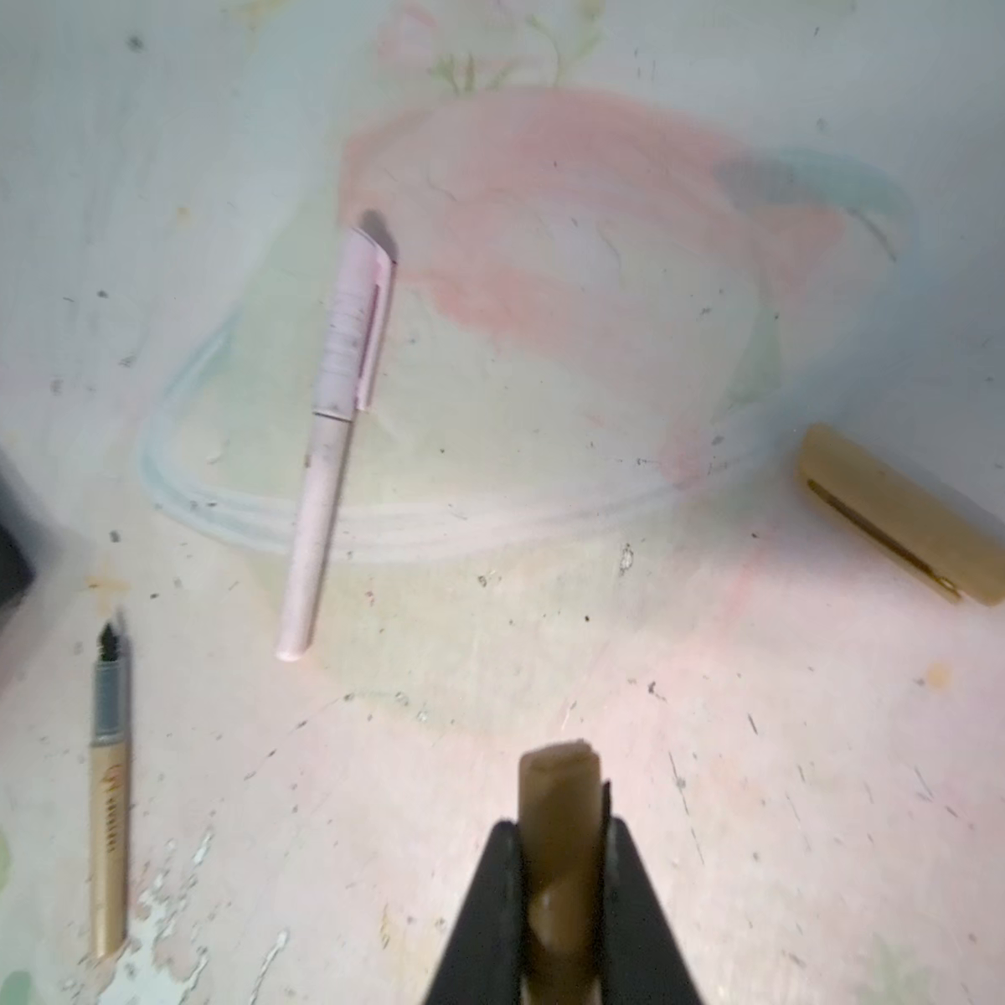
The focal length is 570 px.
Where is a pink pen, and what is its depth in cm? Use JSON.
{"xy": [334, 436], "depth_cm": 19.0}
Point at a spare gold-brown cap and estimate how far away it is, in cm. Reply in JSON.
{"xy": [909, 513], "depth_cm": 14.1}
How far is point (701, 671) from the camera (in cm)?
16.4
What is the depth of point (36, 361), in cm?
24.5
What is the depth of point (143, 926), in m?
0.227
